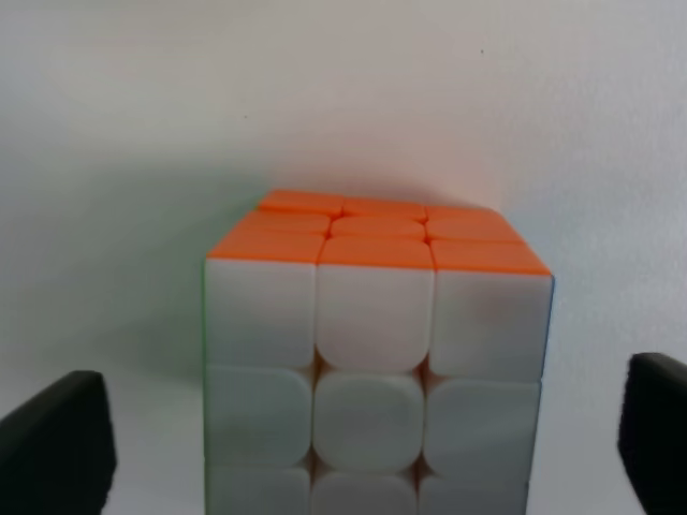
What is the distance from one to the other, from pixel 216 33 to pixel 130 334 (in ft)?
0.247

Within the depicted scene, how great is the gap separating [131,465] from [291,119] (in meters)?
0.100

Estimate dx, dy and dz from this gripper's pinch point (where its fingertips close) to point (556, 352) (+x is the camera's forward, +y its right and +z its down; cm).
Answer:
(4.1, 4.8, -0.5)

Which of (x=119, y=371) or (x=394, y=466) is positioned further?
(x=119, y=371)

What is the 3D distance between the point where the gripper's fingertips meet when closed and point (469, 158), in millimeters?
63

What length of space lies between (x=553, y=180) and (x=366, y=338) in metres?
0.068

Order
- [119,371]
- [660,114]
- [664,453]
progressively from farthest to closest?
[119,371] → [660,114] → [664,453]

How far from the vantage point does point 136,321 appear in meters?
0.163

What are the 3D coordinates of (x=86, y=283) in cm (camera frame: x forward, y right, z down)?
(16.0, -6.3, 0.6)

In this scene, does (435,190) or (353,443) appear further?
(435,190)

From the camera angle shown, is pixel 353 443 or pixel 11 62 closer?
pixel 353 443

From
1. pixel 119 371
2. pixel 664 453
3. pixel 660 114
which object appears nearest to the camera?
pixel 664 453

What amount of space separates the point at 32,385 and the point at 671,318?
15.9cm

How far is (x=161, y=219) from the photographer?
155 millimetres

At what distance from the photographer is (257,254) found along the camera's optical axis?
0.348 ft

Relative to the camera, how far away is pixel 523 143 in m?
0.147

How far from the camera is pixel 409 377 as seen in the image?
10.9 cm

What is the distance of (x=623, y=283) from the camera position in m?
0.156

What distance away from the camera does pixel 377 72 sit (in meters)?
0.144

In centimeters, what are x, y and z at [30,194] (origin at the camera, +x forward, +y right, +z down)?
(15.5, -7.4, -1.5)

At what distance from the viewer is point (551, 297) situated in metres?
0.105

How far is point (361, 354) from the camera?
0.354ft

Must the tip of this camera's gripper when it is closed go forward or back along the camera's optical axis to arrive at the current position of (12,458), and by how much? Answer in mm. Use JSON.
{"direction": "back", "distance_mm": 34}

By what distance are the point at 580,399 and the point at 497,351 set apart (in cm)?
7.0

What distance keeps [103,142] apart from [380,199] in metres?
0.065

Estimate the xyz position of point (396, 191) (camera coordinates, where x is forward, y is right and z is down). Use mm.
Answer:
(151, 12, -16)

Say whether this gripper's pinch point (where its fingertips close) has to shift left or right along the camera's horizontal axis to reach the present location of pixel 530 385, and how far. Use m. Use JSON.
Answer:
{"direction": "right", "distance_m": 0.026}
